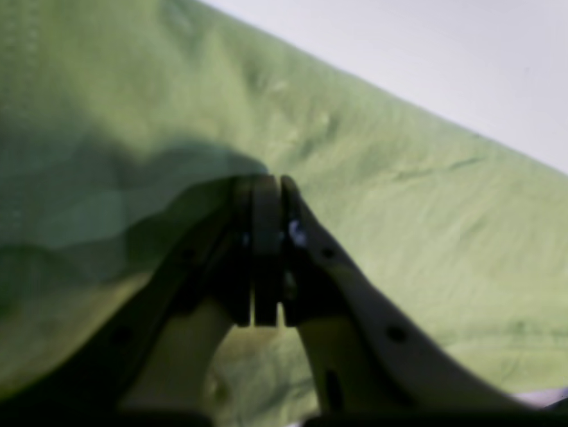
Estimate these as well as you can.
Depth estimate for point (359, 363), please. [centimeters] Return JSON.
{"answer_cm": 6.5}
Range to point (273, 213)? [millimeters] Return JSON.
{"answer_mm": 100}
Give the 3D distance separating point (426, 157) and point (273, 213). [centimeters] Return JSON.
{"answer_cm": 8.6}
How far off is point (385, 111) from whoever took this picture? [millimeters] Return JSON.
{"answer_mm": 138}
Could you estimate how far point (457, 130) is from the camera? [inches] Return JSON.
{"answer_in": 6.2}
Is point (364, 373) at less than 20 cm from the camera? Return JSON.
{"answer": true}
